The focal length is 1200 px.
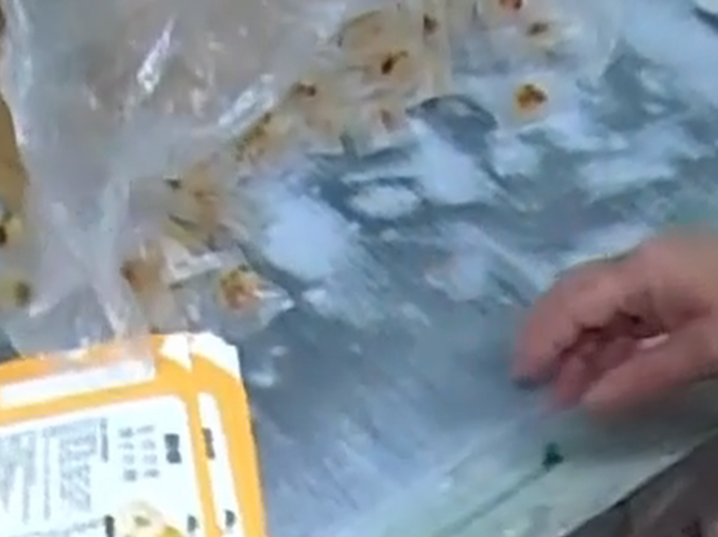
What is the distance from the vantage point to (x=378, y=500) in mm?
490

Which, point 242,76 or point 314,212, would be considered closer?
point 242,76

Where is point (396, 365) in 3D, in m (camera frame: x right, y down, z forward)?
(0.016, 0.043, 0.540)

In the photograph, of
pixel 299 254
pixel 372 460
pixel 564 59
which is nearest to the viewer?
pixel 372 460

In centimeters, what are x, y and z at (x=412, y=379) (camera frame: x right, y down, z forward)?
(2.2, 4.8, 53.4)

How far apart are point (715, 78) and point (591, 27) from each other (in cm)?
7.4

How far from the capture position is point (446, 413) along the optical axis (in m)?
0.522

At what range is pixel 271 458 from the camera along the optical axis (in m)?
0.506

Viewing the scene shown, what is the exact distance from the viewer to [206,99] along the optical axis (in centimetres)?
54.8

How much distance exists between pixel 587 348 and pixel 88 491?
0.215 m

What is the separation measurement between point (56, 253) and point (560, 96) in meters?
0.304

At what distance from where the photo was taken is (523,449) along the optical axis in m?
0.506

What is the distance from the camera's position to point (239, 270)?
56.8 centimetres

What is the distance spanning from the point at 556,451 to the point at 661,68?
278mm

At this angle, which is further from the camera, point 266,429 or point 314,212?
point 314,212

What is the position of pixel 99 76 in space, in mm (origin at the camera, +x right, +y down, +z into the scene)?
(-122, -90, 550)

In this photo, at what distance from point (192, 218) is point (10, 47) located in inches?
4.70

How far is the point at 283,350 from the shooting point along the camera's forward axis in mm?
549

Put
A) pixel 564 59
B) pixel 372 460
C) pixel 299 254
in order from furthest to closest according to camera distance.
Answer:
pixel 564 59 → pixel 299 254 → pixel 372 460

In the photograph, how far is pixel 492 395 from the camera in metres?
0.526

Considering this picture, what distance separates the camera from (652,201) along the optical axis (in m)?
0.613

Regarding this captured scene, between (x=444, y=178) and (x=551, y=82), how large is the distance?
93 millimetres
